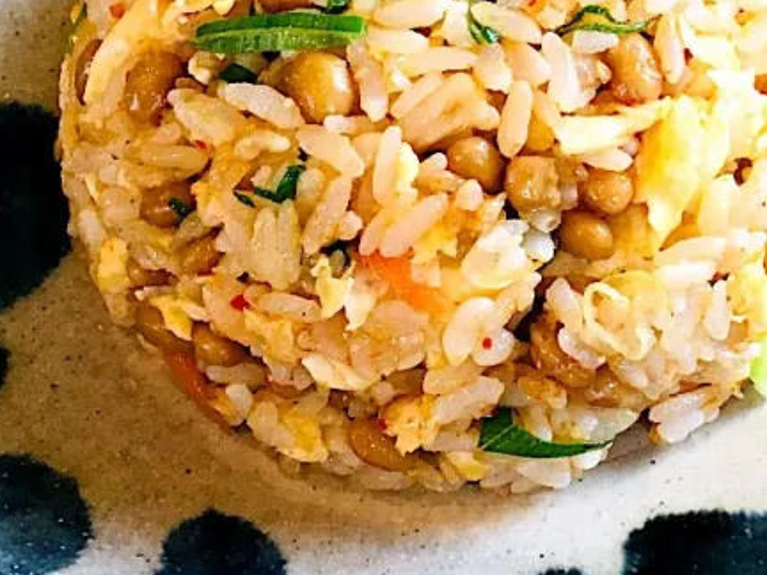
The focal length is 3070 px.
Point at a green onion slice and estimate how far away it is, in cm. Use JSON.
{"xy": [279, 32], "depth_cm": 41.1}
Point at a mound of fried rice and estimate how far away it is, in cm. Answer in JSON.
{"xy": [471, 100], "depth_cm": 40.7}
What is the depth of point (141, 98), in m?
0.419
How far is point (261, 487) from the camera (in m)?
0.417
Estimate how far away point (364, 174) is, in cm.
40.6
